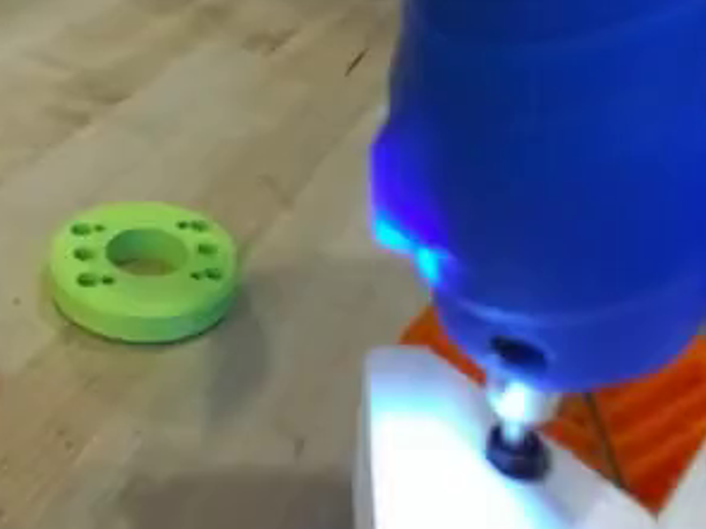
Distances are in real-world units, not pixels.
the spot at (592, 298) distance from the spot at (659, 32) = 0.043 m
the spot at (226, 125) → the spot at (218, 295) length = 0.191 m
the spot at (372, 111) z-depth = 0.608 m
